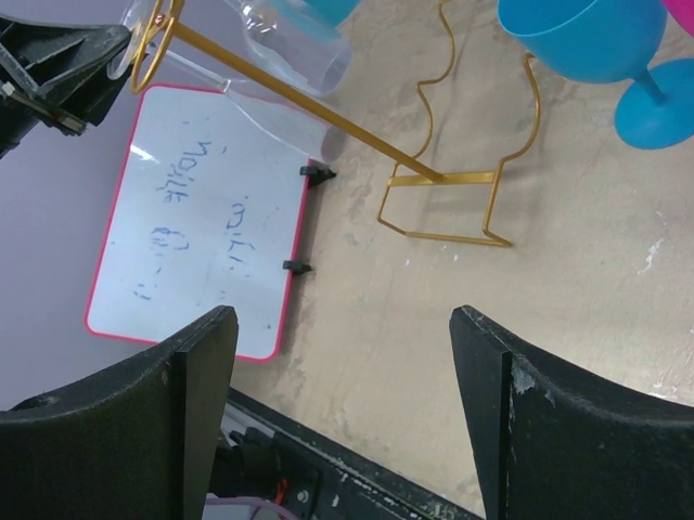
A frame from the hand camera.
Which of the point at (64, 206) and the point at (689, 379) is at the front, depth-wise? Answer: The point at (689, 379)
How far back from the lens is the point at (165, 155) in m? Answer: 0.749 m
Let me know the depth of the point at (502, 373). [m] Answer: 0.101 m
